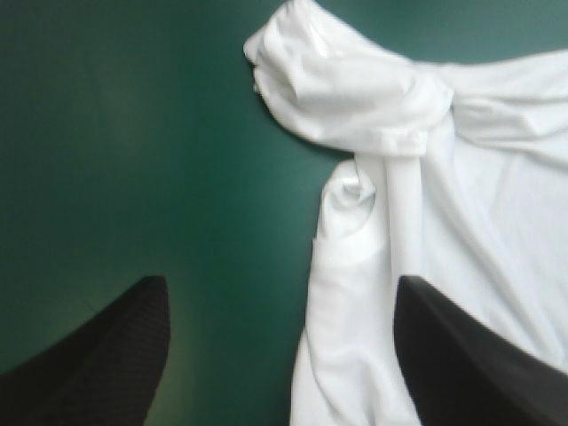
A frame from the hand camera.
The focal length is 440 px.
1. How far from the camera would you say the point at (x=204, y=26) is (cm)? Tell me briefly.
In camera coordinates, the point at (x=204, y=26) has a depth of 43 cm.
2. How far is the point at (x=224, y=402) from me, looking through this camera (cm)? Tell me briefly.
The estimated depth of the point at (x=224, y=402) from the camera is 35 cm.
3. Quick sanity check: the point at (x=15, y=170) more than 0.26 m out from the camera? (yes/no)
yes
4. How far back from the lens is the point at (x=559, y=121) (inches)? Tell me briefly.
Relative to the camera, the point at (x=559, y=121) sits at a depth of 15 in.
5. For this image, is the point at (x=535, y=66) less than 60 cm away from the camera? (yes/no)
yes
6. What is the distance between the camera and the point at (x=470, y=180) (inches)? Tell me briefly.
From the viewpoint of this photo, the point at (x=470, y=180) is 15 in away.
